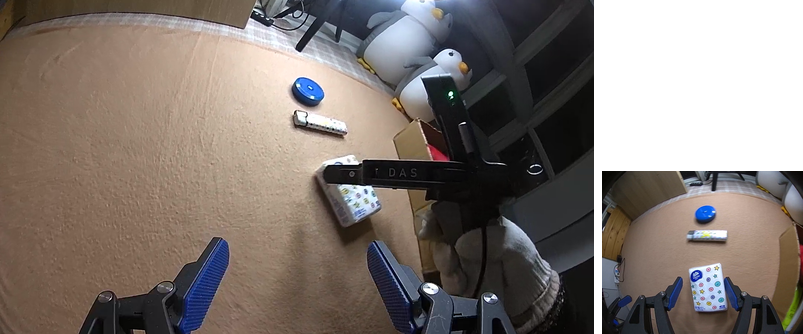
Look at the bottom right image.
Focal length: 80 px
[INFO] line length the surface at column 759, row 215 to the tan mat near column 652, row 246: 32 centimetres
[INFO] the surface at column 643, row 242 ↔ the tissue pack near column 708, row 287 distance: 30 centimetres
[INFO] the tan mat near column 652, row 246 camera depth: 21 centimetres
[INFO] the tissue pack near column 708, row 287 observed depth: 11 centimetres
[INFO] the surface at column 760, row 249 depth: 12 centimetres
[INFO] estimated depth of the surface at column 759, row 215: 13 centimetres
